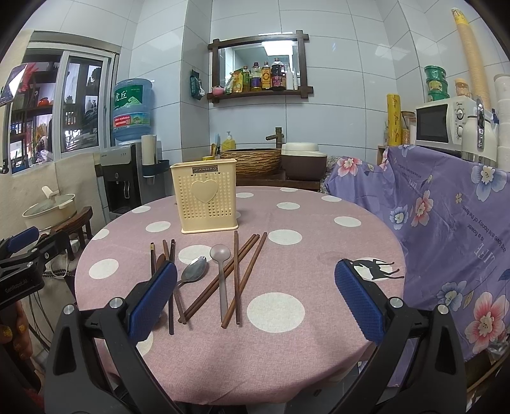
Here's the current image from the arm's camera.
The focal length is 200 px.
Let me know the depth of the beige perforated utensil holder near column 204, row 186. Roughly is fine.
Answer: Approximately 16 inches.
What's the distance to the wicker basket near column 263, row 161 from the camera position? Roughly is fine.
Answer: Approximately 40 inches.
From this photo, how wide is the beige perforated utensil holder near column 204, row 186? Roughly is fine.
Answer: Approximately 5 inches.
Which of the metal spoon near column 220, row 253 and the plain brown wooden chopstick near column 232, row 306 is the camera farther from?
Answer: The metal spoon.
